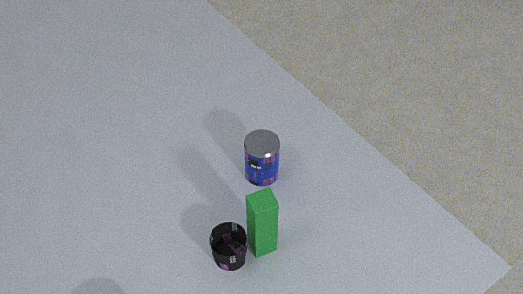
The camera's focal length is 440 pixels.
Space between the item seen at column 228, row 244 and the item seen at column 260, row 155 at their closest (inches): 5.2
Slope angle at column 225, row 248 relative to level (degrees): 1
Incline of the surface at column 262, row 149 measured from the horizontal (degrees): 1
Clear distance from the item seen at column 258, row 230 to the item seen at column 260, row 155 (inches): 4.4
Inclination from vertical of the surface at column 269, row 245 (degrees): 0
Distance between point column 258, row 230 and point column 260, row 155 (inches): 6.5
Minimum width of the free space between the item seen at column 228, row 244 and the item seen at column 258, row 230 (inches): 0.3
